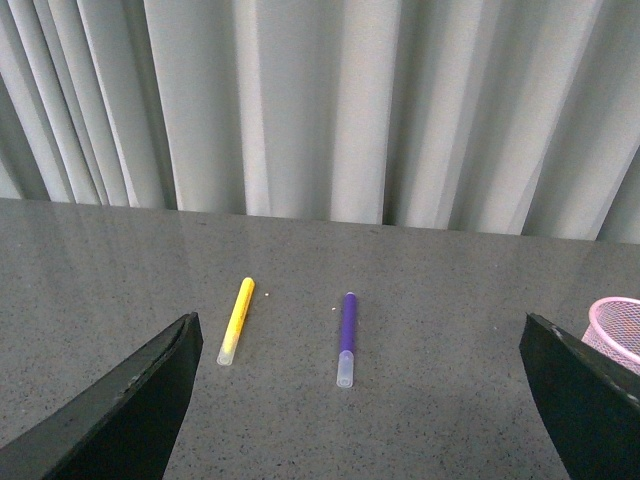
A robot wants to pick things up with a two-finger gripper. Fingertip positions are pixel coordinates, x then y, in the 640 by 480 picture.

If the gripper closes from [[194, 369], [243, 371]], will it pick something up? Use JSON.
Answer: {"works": false, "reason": "misses"}

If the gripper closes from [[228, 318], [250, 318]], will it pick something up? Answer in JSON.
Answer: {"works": true}

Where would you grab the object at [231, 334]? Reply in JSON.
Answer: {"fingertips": [[225, 314], [254, 316]]}

